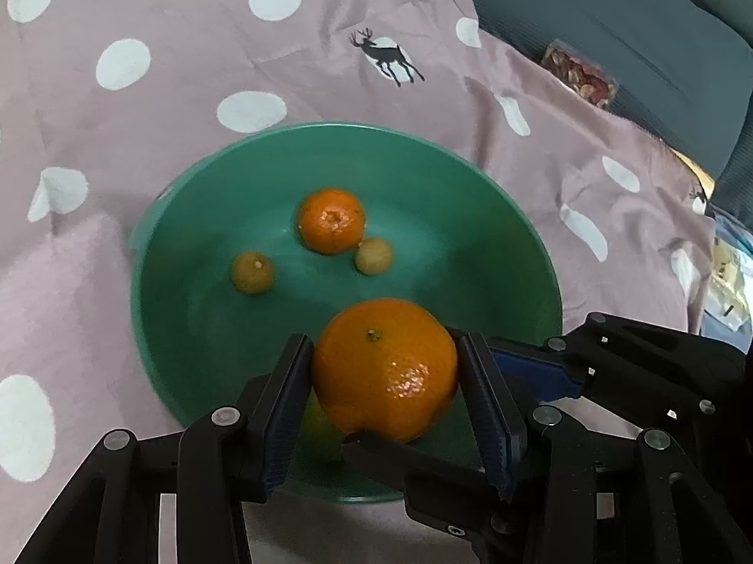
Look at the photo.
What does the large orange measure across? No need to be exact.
roughly 42 mm

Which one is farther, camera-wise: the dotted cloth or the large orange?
the dotted cloth

